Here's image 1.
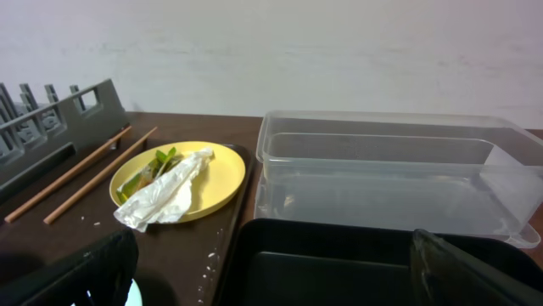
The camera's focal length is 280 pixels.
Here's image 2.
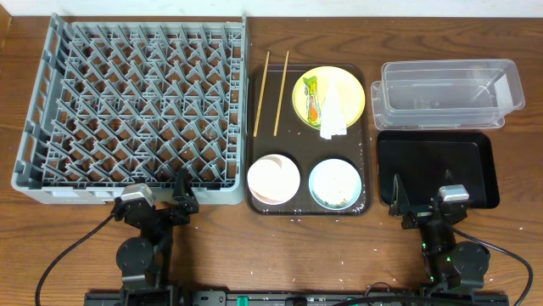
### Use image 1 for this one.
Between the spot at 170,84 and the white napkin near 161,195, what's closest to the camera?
white napkin near 161,195

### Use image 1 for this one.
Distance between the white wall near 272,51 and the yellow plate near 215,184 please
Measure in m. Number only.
0.307

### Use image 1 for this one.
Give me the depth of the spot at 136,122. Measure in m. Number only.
0.598

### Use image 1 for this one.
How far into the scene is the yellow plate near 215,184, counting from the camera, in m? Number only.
0.393

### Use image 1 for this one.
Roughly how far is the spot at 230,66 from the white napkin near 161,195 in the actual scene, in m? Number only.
0.343

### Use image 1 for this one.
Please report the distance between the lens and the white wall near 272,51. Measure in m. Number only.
0.555

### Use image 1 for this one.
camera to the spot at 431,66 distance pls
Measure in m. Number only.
0.534

